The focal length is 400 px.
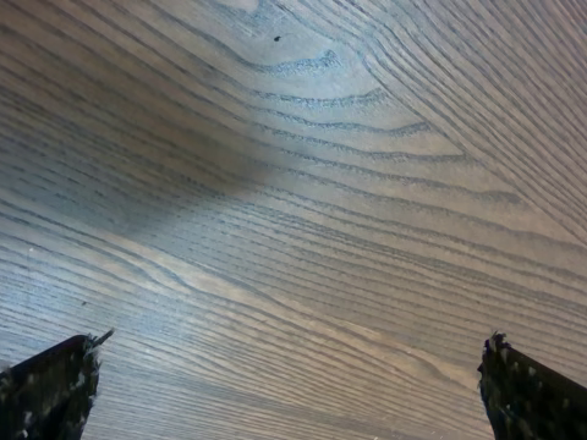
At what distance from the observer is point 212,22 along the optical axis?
0.16 m

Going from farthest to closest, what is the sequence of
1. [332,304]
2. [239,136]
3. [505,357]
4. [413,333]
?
[413,333] → [332,304] → [239,136] → [505,357]

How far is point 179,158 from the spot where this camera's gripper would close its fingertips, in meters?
0.12

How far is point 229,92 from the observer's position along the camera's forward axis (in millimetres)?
171

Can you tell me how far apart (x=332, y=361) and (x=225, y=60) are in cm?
19.1

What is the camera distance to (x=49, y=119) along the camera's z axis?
0.519 feet

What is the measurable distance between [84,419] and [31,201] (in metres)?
0.12

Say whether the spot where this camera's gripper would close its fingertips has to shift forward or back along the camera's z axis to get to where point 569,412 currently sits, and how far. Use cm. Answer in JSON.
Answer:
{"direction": "back", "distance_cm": 2.9}

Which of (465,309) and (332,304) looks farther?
(465,309)

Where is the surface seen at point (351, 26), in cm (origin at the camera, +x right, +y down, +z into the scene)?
(2.5, -8.4, 17.2)

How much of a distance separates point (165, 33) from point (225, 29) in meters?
0.02

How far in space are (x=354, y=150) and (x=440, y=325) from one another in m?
0.15

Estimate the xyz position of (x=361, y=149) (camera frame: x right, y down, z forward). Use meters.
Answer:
(0.034, -0.035, 0.198)

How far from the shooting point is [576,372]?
1.120 ft

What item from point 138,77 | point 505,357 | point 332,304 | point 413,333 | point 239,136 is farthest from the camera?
point 413,333

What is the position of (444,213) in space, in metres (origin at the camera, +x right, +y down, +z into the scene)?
(0.087, -0.004, 0.229)

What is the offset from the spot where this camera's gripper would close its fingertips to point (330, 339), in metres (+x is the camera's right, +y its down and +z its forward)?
(0.024, 0.041, 0.154)

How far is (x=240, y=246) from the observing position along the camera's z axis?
0.670 feet

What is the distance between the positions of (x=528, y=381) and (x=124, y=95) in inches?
6.50

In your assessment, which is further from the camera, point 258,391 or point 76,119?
point 258,391

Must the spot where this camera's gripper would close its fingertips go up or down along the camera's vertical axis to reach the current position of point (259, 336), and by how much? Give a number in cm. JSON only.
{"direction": "down", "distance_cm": 3.5}

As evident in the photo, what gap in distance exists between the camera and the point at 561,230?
260 millimetres

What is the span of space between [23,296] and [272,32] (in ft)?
0.55

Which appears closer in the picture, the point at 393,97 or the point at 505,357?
the point at 505,357

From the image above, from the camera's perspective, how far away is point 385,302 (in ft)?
0.81

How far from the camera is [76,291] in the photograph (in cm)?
19.3

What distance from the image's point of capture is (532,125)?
21.8cm
